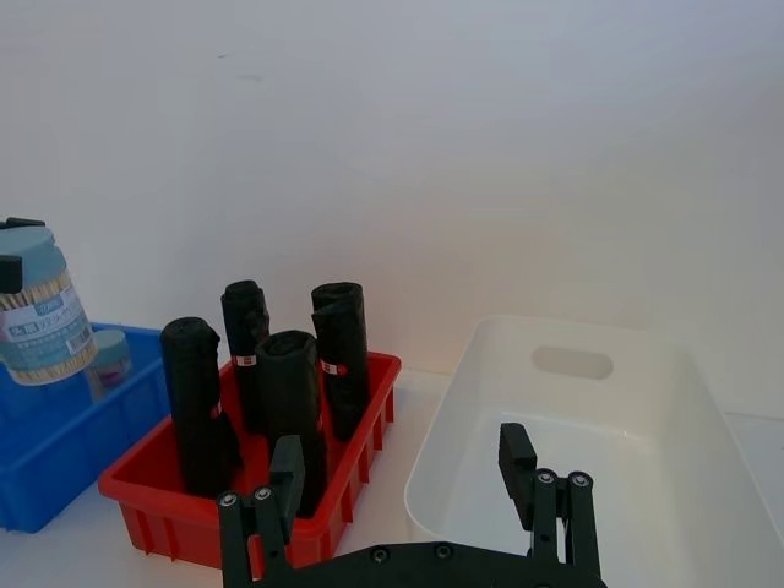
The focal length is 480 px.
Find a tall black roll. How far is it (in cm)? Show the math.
Location: (287, 354)
Edge pixels: (267, 426), (320, 421)
Size in pixels = sqrt((320 - 267)**2 + (426 - 421)**2) = 53 px
Physical size ~ 3.8 cm
Depth = focal length * physical size / size in pixels = 480 * 3.8 / 53 = 34.4 cm
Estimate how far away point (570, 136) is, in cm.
47.1
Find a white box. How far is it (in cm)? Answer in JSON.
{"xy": [614, 403], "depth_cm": 48.3}
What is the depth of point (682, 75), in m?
0.426
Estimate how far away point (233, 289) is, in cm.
45.1
